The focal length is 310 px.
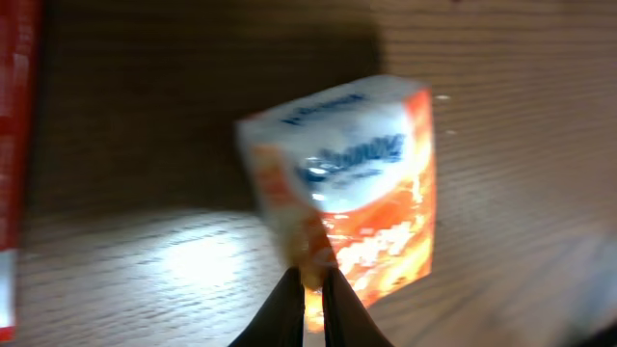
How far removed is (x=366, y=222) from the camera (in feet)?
0.28

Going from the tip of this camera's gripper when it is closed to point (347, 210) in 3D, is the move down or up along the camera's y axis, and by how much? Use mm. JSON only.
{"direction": "up", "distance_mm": 24}

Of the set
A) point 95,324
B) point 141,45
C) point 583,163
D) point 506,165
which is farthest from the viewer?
point 583,163

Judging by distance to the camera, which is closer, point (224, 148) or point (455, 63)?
point (224, 148)

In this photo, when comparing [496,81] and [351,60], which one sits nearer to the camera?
[351,60]

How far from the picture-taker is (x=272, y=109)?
94 millimetres

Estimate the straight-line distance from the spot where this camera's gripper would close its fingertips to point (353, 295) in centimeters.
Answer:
2.5

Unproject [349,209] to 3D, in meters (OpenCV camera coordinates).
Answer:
(0.010, 0.009, 0.082)

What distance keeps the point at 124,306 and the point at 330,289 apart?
2.71 inches

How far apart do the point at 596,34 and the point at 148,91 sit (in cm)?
21.1

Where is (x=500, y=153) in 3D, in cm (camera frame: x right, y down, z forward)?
(9.8, -1.0, 16.1)

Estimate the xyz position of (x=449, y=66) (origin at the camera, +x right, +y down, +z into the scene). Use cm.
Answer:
(5.5, -4.2, 12.3)

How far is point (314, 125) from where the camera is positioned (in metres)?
0.08

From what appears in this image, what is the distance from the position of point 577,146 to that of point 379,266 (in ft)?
0.61

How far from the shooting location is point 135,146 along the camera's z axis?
0.273 feet

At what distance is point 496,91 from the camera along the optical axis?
0.14 m

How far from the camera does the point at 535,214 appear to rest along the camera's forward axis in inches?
8.10

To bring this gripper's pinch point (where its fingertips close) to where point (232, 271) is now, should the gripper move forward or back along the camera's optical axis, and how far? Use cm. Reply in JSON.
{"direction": "forward", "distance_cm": 1.8}

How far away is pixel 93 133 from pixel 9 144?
16 millimetres

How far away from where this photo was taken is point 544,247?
23.3 centimetres

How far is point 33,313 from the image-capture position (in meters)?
0.09

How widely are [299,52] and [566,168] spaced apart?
0.666 ft

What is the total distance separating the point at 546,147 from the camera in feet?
0.59

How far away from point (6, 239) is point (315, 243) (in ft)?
0.24

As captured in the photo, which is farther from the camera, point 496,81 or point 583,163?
point 583,163

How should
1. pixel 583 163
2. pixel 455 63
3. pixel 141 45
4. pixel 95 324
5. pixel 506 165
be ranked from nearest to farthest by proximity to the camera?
pixel 141 45 → pixel 95 324 → pixel 455 63 → pixel 506 165 → pixel 583 163

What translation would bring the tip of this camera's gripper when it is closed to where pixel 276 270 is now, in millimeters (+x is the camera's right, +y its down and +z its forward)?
(-13, 4, 27)
